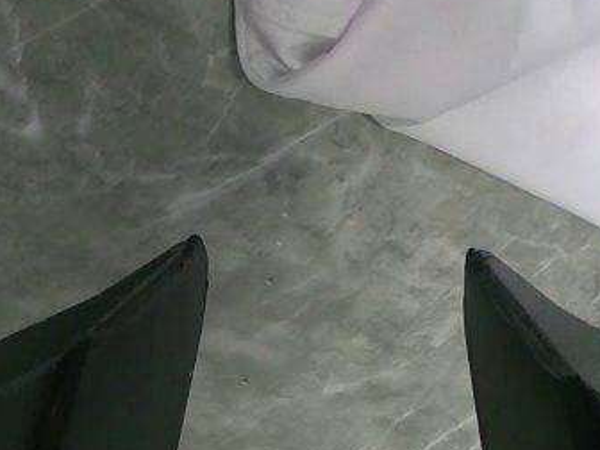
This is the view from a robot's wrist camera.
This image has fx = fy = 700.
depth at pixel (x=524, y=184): 25.9 cm
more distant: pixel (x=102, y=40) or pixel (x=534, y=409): Pixel (x=102, y=40)
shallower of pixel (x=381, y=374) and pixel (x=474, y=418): Pixel (x=381, y=374)
